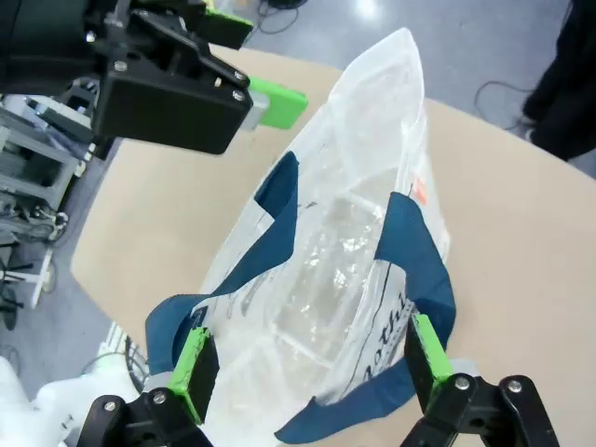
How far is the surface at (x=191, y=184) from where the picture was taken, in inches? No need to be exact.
24 inches
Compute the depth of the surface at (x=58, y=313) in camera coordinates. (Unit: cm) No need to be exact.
187 centimeters
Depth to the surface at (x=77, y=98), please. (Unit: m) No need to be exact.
1.86 meters
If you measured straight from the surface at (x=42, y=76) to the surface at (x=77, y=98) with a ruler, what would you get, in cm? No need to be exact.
245 centimeters
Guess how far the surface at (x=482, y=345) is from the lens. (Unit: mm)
358 millimeters
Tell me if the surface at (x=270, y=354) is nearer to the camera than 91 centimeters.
yes
